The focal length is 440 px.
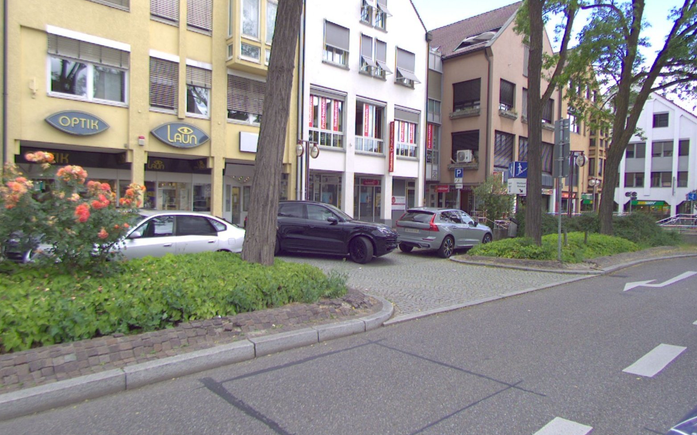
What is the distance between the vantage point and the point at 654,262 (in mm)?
13793

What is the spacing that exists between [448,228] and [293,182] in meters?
8.57

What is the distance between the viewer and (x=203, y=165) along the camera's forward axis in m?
20.0

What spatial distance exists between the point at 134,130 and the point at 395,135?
14.1m

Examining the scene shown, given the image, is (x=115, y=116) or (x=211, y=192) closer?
(x=115, y=116)

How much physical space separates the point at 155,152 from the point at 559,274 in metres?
14.8

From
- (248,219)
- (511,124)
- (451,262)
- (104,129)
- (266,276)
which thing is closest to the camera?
(266,276)

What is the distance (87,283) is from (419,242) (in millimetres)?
11577

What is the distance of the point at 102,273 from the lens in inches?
202

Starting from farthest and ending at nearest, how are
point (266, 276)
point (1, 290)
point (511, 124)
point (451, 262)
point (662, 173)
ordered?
point (662, 173)
point (511, 124)
point (451, 262)
point (266, 276)
point (1, 290)

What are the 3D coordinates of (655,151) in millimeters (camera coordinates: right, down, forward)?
(35028, -7260, 52048)

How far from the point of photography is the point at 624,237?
631 inches

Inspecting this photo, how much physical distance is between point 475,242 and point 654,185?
1920 inches

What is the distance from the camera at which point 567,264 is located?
12.0 m

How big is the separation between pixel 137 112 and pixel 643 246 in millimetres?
18751

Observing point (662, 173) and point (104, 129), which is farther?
point (662, 173)

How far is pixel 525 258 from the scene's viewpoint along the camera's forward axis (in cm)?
1252

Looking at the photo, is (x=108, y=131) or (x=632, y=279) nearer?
(x=632, y=279)

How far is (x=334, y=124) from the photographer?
22910 millimetres

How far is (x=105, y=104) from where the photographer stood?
1529 cm

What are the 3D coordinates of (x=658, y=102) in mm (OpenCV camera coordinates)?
(35222, -12605, 51679)

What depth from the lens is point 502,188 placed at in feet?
82.1

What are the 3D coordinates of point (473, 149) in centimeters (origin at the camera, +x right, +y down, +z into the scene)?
(922, -480, 3298)
